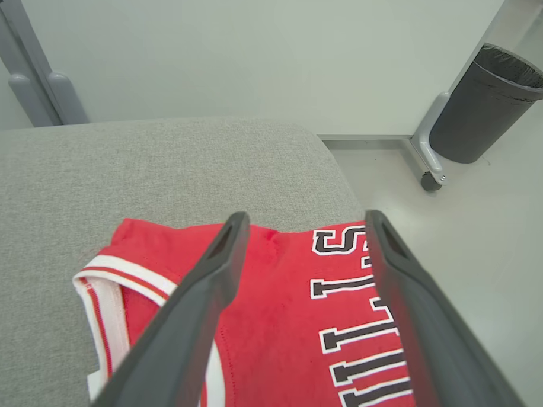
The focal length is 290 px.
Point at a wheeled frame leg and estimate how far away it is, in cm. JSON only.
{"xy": [434, 178], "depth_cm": 93.3}
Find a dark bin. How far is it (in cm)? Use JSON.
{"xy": [502, 85], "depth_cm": 79.1}
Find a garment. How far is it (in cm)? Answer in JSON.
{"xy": [307, 354], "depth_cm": 17.8}
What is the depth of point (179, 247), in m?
0.205
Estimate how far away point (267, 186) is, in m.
0.340
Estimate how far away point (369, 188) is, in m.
0.933
